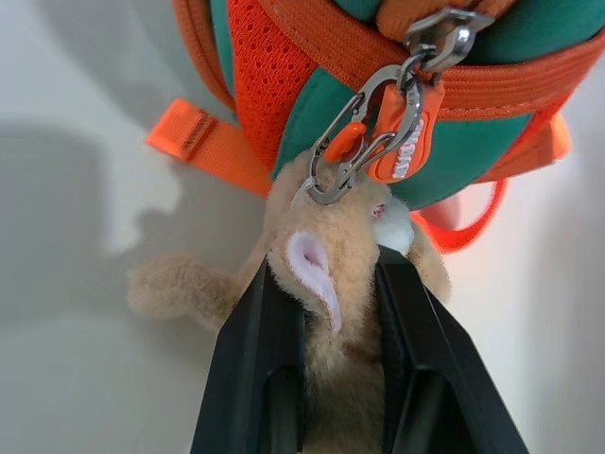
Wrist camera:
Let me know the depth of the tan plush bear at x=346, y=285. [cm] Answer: 7.2cm
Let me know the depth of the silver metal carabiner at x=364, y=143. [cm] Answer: 7.7cm
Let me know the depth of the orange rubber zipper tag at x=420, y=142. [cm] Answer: 7.3cm
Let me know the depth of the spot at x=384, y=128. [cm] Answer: 7.1cm
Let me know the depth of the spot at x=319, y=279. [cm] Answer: 6.8cm
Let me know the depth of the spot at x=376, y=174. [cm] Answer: 7.7cm
